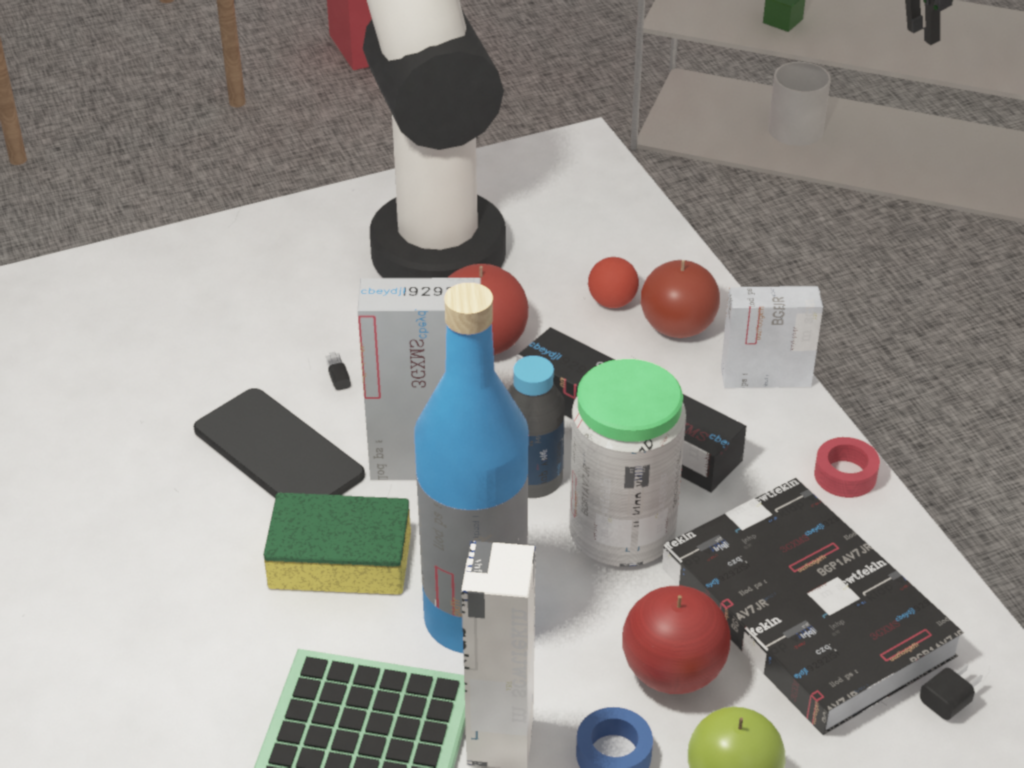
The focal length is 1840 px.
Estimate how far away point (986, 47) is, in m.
2.84
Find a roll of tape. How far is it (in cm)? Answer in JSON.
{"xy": [615, 726], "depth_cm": 126.1}
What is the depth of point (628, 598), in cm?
135.9
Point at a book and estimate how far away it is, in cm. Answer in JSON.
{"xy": [813, 604], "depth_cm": 132.0}
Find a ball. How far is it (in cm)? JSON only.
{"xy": [613, 282], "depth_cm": 157.5}
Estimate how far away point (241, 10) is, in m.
3.36
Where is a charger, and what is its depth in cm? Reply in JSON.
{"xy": [948, 692], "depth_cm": 127.1}
